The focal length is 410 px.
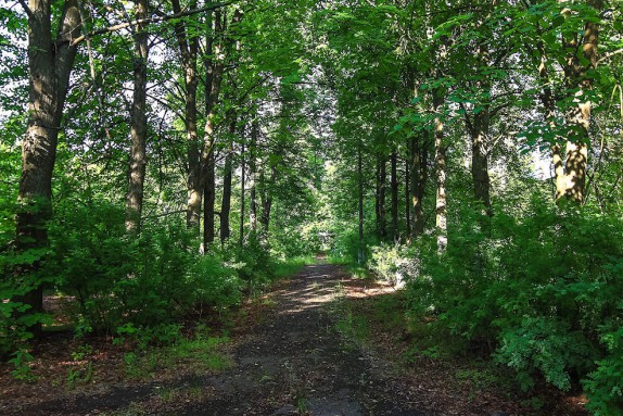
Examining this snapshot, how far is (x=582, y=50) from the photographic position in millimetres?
5986

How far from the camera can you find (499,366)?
545 centimetres

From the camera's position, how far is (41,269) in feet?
20.5

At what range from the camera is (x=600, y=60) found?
5979 mm

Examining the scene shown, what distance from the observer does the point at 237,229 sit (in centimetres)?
3513

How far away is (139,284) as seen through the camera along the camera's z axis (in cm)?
710

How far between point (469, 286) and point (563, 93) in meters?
3.00

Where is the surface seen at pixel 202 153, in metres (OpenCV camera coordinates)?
(-3.32, -1.65, 12.47)

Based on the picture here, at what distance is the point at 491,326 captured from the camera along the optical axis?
561cm

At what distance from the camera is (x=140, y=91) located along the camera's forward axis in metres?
9.41

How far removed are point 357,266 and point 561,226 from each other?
729 inches

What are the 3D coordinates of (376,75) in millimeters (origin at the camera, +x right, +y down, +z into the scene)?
(1302, -2660, 8175)

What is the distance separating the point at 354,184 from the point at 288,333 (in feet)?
53.9

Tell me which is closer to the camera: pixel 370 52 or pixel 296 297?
pixel 370 52

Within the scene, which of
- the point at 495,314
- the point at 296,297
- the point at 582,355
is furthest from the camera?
the point at 296,297

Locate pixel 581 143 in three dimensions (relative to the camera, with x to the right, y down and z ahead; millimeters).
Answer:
(3711, -880, 5520)

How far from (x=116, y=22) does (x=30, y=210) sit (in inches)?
277

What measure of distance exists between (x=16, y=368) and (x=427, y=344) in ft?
20.3

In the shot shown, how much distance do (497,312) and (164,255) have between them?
18.7ft

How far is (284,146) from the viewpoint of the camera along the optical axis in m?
16.8

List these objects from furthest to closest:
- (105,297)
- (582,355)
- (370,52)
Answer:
(370,52) → (105,297) → (582,355)

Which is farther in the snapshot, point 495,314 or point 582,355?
point 495,314

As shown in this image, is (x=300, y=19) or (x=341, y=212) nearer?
(x=300, y=19)
